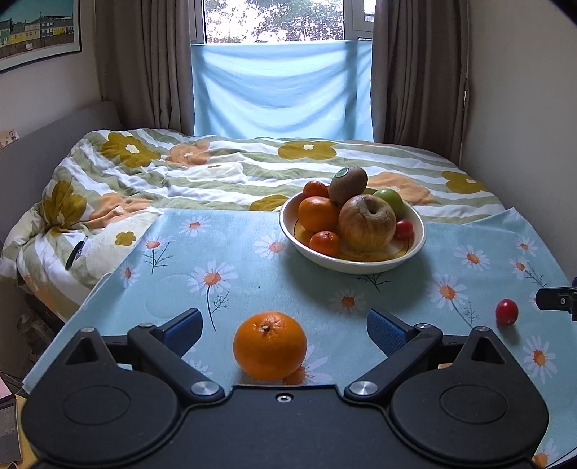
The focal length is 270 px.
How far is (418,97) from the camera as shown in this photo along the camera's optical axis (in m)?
1.18

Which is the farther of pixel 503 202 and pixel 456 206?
pixel 503 202

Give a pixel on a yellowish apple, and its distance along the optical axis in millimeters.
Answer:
[366,224], 290 millimeters

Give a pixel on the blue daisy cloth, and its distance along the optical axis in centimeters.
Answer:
(252,281), 30.8 centimeters

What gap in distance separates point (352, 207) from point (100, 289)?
0.31 metres

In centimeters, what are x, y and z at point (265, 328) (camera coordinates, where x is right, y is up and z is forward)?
(-1.4, -6.0, 19.9)

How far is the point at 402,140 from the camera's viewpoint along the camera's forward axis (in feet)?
4.43

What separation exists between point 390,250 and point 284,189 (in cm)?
60.6

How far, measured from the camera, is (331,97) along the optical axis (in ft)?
4.60

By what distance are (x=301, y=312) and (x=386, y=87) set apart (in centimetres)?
143.6

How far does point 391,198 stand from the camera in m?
0.35

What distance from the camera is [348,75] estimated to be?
1299 millimetres

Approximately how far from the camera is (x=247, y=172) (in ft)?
3.29

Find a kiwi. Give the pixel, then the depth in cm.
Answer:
[348,184], 32.9 cm

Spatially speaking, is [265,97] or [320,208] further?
[265,97]

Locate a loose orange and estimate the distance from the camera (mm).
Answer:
(269,344), 192 mm

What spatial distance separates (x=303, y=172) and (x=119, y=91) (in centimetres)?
133.5

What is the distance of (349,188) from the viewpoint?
329 mm

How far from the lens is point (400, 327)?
0.11 m

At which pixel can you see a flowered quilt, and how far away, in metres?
(216, 169), 1.023 metres

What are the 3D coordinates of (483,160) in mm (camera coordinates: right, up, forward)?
(1001, 452, 1022)

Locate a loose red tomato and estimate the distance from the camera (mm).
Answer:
(506, 312), 218 mm

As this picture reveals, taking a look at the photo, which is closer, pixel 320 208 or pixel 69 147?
pixel 320 208
